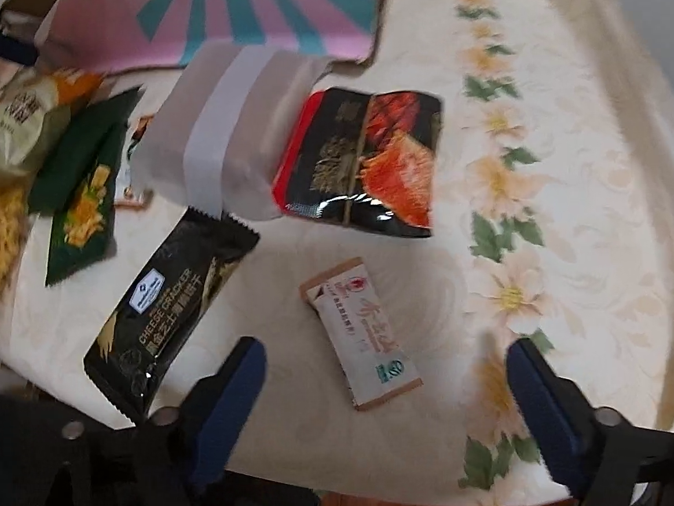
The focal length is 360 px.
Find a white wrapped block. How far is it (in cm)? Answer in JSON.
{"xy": [221, 132], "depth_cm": 12.7}
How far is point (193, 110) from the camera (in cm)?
13.0
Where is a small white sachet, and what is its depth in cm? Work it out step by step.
Position in the image: (363, 332)
Edge pixels: (331, 270), (390, 398)
Apparent span = √((390 - 331)² + (398 - 270)²) = 141 px
Real span ≈ 5.5 cm
Depth = focal length × real span / apparent span = 360 × 5.5 / 141 = 14.0 cm
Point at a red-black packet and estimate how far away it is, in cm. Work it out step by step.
Position in the image: (366, 155)
Edge pixels: (282, 152), (434, 166)
Apparent span = √((434 - 282)² + (166 - 152)²) = 153 px
Real span ≈ 6.7 cm
Depth = focal length × real span / apparent span = 360 × 6.7 / 153 = 15.8 cm
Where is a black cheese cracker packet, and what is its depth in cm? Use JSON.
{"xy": [169, 300], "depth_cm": 12.3}
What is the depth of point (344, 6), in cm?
15.0
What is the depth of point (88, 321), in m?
0.121
